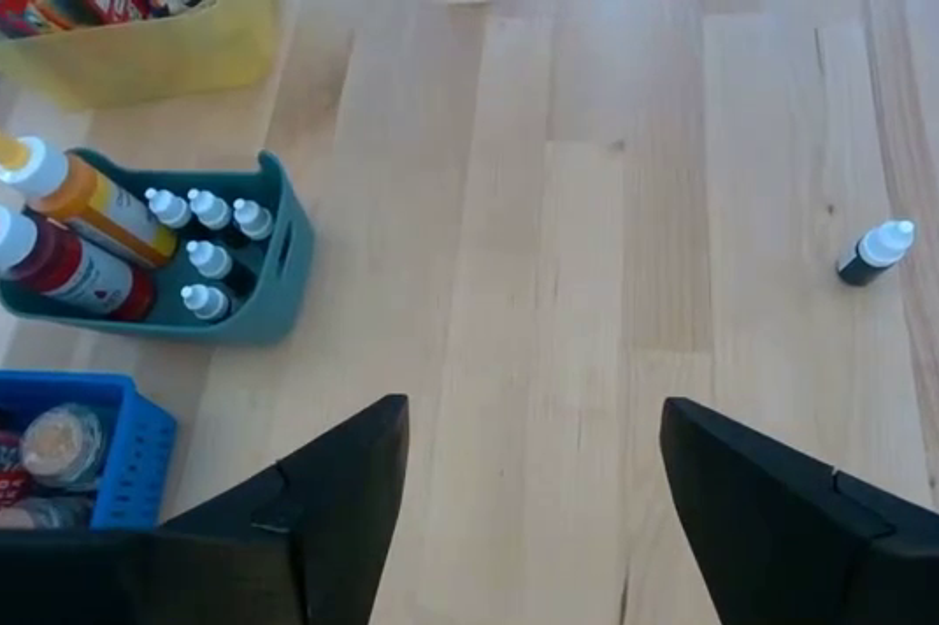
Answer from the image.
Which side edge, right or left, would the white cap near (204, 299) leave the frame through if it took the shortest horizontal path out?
left
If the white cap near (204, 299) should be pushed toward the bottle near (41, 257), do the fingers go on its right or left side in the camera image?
right
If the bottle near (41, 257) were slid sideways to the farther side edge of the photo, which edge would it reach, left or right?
right
